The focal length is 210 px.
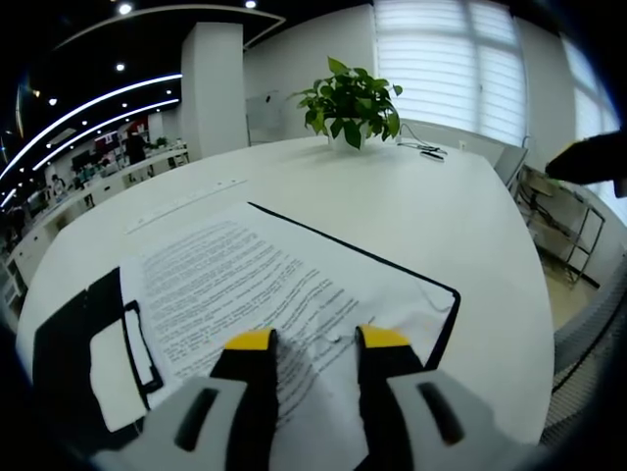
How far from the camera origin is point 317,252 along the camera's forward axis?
188 millimetres

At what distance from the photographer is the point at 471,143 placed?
1.483 meters

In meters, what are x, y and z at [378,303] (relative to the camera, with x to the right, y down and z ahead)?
(0.044, 0.048, 0.135)

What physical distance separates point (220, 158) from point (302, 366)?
2.896 feet

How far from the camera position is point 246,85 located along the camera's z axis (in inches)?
116.91

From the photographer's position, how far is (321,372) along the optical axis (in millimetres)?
95

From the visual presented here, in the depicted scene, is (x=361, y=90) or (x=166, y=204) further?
(x=361, y=90)

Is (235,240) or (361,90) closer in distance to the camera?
(235,240)

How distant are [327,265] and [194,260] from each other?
5.19 inches

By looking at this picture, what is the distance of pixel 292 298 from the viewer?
0.142m

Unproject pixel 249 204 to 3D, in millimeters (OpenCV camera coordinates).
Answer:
(-99, -45, 293)

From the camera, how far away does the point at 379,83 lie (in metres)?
0.561

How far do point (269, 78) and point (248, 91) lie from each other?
0.632 m

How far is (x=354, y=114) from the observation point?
60.0 centimetres

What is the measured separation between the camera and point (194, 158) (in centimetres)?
230.0

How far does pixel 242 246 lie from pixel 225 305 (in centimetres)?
7.5

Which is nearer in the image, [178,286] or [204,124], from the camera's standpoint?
[178,286]
